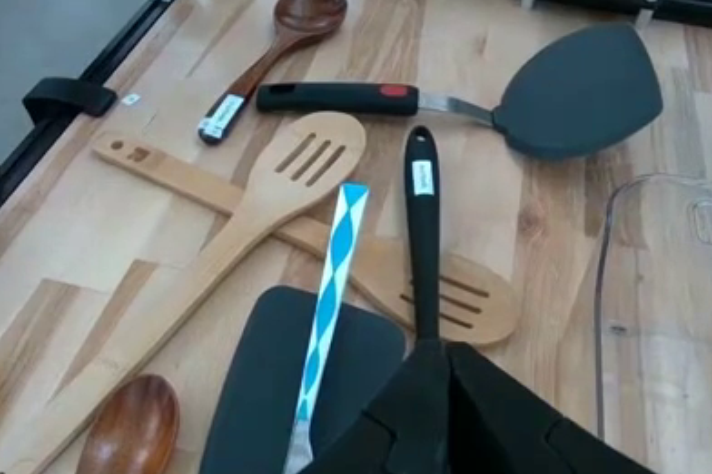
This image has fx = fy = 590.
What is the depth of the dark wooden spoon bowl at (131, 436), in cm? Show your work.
Physical size ≈ 4.0 cm
Opposite edges: (94, 420), (172, 451)
Size in pixels = √((172 − 94)² + (451 − 420)²) = 84 px
Distance = focal length × physical size / size in pixels = 590 × 4.0 / 84 = 28.1 cm
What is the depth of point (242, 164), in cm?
40.1
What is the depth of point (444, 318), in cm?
33.3
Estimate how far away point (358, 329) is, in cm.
28.3
